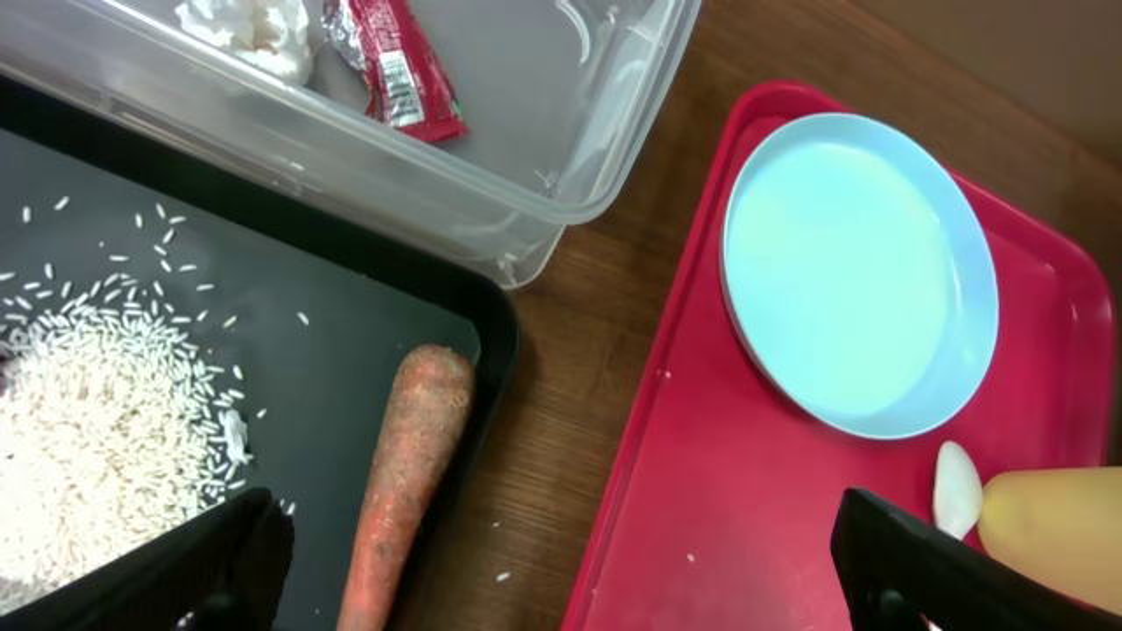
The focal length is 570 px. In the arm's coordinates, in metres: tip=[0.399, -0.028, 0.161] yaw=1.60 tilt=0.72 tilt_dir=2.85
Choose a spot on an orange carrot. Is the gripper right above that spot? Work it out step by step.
Orange carrot: pixel (404, 465)
Going straight down, the gripper lands at: (457, 471)
Offset right in the picture ≈ -0.023 m
Offset up in the picture ≈ 0.004 m
Picture right, in the arm's axes = (cos(yaw), sin(yaw)) = (cos(1.60), sin(1.60)) = (-0.029, 1.000)
Picture up, in the arm's axes = (-sin(yaw), cos(yaw)) = (-1.000, -0.029)
Move = offset right × picture right + offset up × picture up = -0.023 × (-0.029, 1.000) + 0.004 × (-1.000, -0.029) = (-0.003, -0.023) m
New position = tip + move = (0.399, -0.028) + (-0.003, -0.023) = (0.396, -0.051) m
Length of the move = √((-0.003)² + (-0.023)²) = 0.023 m
Lined up (within 0.02 m)? 0.023 ≥ 0.02, so no
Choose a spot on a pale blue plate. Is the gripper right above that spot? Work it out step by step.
Pale blue plate: pixel (861, 272)
Going straight down, the gripper lands at: (457, 471)
Offset right in the picture ≈ 0.234 m
Offset up in the picture ≈ 0.115 m
Picture right, in the arm's axes = (cos(yaw), sin(yaw)) = (cos(1.60), sin(1.60)) = (-0.029, 1.000)
Picture up, in the arm's axes = (-sin(yaw), cos(yaw)) = (-1.000, -0.029)
Move = offset right × picture right + offset up × picture up = 0.234 × (-0.029, 1.000) + 0.115 × (-1.000, -0.029) = (-0.122, 0.231) m
New position = tip + move = (0.399, -0.028) + (-0.122, 0.231) = (0.277, 0.203) m
Length of the move = √((-0.122)² + 0.231²) = 0.261 m
Lined up (within 0.02 m)? 0.261 ≥ 0.02, so no
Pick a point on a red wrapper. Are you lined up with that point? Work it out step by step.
Red wrapper: pixel (395, 70)
Going straight down, the gripper lands at: (457, 471)
Offset right in the picture ≈ -0.040 m
Offset up in the picture ≈ 0.183 m
Picture right, in the arm's axes = (cos(yaw), sin(yaw)) = (cos(1.60), sin(1.60)) = (-0.029, 1.000)
Picture up, in the arm's axes = (-sin(yaw), cos(yaw)) = (-1.000, -0.029)
Move = offset right × picture right + offset up × picture up = -0.040 × (-0.029, 1.000) + 0.183 × (-1.000, -0.029) = (-0.182, -0.045) m
New position = tip + move = (0.399, -0.028) + (-0.182, -0.045) = (0.217, -0.073) m
Length of the move = √((-0.182)² + (-0.045)²) = 0.187 m
Lined up (within 0.02 m)? 0.187 ≥ 0.02, so no
